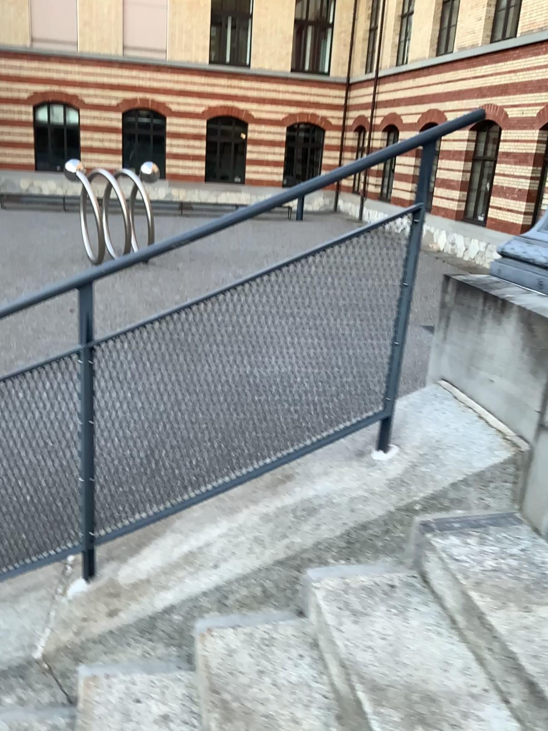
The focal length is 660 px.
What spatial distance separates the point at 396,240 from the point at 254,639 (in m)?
1.20

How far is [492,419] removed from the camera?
212cm

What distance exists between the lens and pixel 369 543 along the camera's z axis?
1.93 meters

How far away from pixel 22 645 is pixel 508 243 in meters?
2.06

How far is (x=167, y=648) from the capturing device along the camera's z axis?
1889 mm

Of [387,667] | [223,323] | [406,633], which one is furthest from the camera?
[223,323]

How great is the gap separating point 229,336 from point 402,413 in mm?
715

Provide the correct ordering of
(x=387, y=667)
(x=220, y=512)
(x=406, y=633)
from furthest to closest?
(x=220, y=512) > (x=406, y=633) > (x=387, y=667)

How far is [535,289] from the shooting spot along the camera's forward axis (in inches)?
81.1

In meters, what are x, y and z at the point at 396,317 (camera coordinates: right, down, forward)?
(0.38, -0.15, 2.03)

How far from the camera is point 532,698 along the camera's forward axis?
4.70 ft

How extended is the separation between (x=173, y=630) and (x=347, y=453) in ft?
2.66

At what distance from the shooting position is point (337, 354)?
2.03 metres

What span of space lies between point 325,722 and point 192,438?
0.85 m

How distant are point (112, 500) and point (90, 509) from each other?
70 millimetres

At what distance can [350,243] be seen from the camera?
1917 mm

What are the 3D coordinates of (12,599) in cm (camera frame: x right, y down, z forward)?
(-85, 76, 218)

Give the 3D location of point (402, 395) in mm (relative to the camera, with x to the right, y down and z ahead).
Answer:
(467, 107, 2397)

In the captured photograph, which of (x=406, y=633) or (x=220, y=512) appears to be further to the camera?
(x=220, y=512)

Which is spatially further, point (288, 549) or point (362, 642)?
point (288, 549)

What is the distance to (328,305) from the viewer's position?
1976mm

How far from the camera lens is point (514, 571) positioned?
1736 mm
